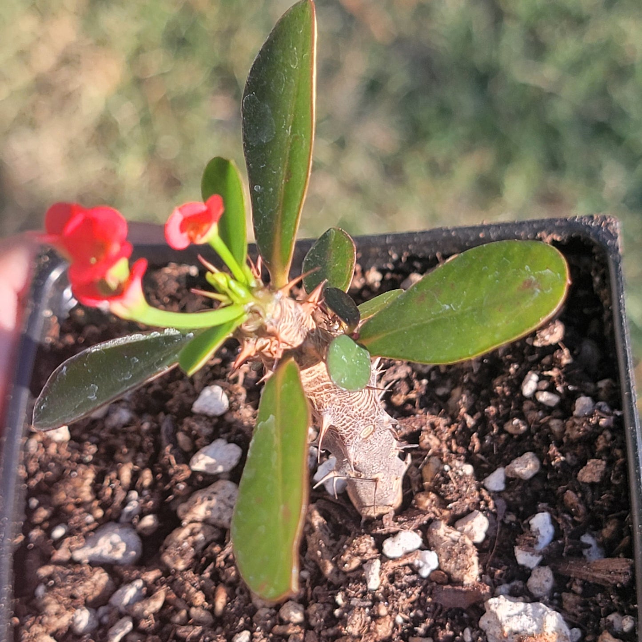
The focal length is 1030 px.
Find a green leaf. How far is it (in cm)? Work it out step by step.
Location: (273, 490)
Edge pixels: (264, 598), (289, 359)
Size in the image = sqrt((289 - 264)^2 + (598 - 359)^2) = 240 px
True size ≈ 3.0 cm
Distance from the camera = focal length * true size / size in the image = 1030 * 3.0 / 240 = 12.9 cm
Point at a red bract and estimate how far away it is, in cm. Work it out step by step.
Location: (87, 239)
Edge pixels: (47, 211), (119, 260)
Size in the image = sqrt((119 - 47)^2 + (260 - 211)^2) = 87 px
True size ≈ 1.0 cm
Distance from the camera = focal length * true size / size in the image = 1030 * 1.0 / 87 = 11.8 cm
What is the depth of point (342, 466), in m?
0.174
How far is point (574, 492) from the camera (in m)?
0.182
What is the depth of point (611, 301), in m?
0.188
